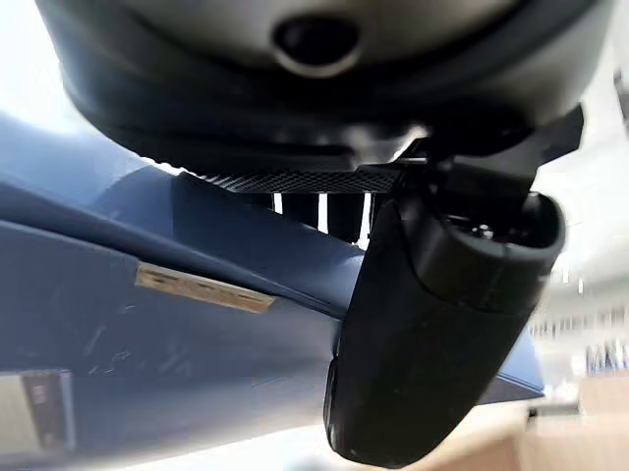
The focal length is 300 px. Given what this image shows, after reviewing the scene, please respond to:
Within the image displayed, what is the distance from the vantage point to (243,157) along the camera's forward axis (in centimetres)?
6.2

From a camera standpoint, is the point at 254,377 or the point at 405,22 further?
the point at 254,377

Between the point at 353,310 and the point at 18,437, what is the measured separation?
157 millimetres

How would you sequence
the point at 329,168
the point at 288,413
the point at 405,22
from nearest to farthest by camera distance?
the point at 405,22, the point at 329,168, the point at 288,413

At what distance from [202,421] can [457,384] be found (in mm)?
107

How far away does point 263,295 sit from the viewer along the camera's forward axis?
0.270ft

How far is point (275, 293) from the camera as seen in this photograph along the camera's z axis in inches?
3.25

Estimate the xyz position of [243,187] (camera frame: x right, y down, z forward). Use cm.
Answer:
(-2.5, -1.8, 8.9)

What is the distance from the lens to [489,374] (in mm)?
65

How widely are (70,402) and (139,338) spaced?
50mm

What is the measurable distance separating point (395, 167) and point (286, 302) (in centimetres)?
4.7

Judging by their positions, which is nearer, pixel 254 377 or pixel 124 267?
pixel 124 267

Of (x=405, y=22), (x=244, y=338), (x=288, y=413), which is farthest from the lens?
(x=288, y=413)

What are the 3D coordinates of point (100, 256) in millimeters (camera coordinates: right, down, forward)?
(-53, 2, 70)

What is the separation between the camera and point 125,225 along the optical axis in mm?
68

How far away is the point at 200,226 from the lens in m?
0.080

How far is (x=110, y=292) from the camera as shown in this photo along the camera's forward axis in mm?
77

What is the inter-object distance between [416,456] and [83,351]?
0.102 m

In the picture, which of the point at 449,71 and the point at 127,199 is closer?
the point at 449,71

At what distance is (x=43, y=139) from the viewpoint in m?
0.069

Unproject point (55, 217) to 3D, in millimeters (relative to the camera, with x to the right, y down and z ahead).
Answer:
(-59, -6, 65)

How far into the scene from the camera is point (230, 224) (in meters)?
0.086

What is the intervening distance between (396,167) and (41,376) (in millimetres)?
135
